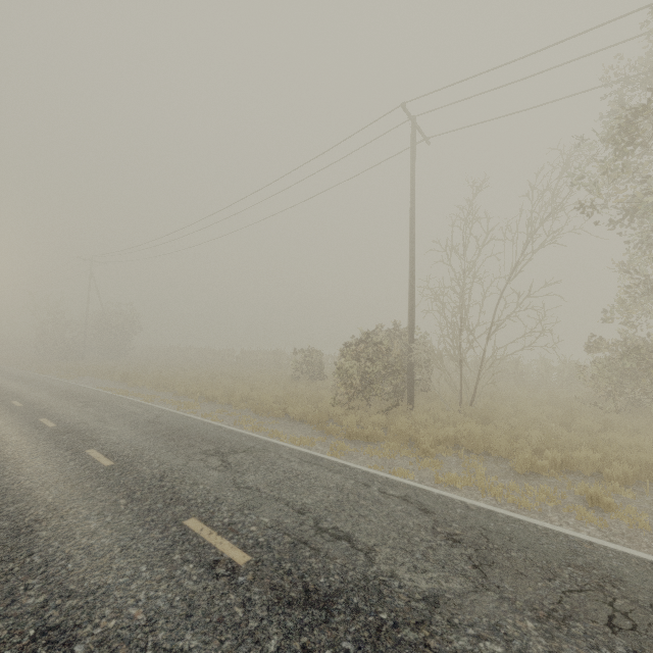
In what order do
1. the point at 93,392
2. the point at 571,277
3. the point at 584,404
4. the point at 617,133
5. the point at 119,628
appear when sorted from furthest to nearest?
the point at 571,277 → the point at 93,392 → the point at 584,404 → the point at 617,133 → the point at 119,628

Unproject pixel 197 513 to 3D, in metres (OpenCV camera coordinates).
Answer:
(-2.12, 3.08, 5.37)

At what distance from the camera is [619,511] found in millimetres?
5668

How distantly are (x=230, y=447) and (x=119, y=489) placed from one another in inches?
109

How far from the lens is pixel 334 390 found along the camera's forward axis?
16656 millimetres

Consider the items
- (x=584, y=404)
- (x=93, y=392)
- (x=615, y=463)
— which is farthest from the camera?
(x=93, y=392)

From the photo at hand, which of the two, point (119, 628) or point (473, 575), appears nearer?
point (119, 628)

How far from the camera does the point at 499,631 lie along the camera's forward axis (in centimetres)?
324

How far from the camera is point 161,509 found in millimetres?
5500

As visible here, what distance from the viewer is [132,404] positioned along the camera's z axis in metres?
14.0

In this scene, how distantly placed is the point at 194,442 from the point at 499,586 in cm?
766

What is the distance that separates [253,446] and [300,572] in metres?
4.97

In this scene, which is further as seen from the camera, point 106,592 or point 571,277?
point 571,277

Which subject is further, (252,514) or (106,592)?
(252,514)

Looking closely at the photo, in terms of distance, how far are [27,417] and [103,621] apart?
1171cm

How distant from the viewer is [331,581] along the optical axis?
390 cm

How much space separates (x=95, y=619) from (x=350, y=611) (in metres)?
2.68

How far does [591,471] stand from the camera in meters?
7.27

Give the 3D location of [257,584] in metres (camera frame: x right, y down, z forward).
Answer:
(-0.81, 3.04, 3.86)

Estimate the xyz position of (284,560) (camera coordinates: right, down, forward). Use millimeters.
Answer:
(-551, 3048, 4250)

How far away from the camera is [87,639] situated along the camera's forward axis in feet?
10.5

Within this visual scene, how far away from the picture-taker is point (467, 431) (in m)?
8.95
